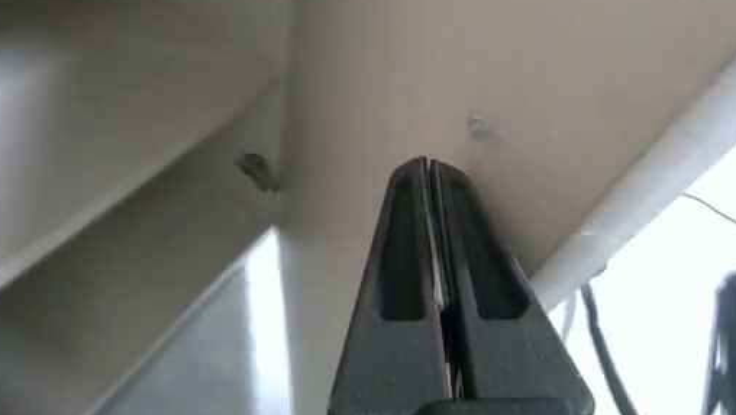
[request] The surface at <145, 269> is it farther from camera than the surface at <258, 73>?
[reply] yes
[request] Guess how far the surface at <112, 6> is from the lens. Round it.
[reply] ~50 centimeters
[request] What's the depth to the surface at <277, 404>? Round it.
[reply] ~68 centimeters
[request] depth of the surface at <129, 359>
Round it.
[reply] ~54 centimeters
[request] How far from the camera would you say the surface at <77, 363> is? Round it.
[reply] ~53 centimeters
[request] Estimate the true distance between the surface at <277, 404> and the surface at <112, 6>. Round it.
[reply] ~54 centimeters
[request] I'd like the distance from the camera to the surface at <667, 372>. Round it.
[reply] ~83 centimeters
